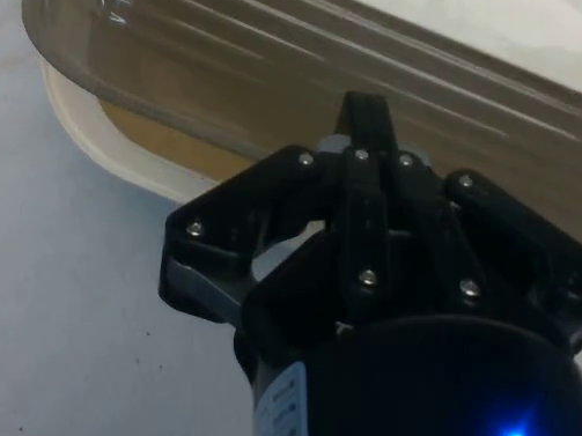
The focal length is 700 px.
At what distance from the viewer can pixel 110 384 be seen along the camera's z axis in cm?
55.1

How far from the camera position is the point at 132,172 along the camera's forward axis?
1.217 feet

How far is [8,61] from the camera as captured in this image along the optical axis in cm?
49.0

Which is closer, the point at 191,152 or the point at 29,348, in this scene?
the point at 191,152

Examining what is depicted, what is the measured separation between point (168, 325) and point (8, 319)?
0.124 meters

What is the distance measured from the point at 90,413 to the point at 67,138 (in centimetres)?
22.1

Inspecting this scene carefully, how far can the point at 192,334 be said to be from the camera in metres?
0.538

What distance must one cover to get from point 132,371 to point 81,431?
0.229ft

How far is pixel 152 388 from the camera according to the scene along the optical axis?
551 millimetres

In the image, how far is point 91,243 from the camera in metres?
0.521

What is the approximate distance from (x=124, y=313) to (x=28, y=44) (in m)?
0.207

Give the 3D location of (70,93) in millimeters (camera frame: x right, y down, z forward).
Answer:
(-113, -64, 358)

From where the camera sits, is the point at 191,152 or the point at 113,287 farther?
the point at 113,287

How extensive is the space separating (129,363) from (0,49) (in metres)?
0.250

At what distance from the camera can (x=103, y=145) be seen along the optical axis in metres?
0.367

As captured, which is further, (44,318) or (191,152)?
(44,318)

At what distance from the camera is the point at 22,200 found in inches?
20.28

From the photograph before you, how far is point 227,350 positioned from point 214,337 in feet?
0.049

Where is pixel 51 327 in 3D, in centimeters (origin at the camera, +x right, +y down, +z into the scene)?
(-18.5, 8.5, 54.0)

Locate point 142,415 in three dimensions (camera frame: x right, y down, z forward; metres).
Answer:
(-0.118, 0.158, 0.558)

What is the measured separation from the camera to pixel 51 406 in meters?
0.558
